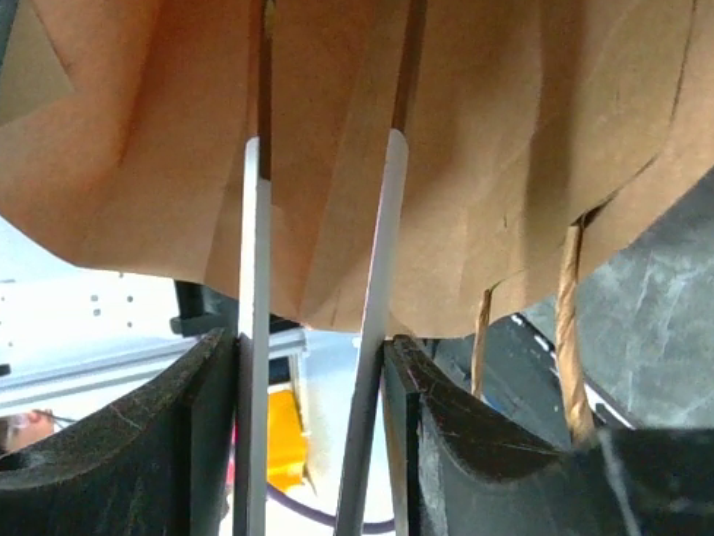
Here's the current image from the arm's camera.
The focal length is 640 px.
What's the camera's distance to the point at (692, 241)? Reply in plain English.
I'd estimate 8.4 inches.
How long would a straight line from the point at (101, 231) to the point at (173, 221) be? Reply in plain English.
approx 1.1 inches
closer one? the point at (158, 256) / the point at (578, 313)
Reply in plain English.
Pretty sure it's the point at (158, 256).
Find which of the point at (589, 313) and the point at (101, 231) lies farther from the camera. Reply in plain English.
The point at (589, 313), it's more distant.
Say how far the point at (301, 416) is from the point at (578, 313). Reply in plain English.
I get 28.1 inches.
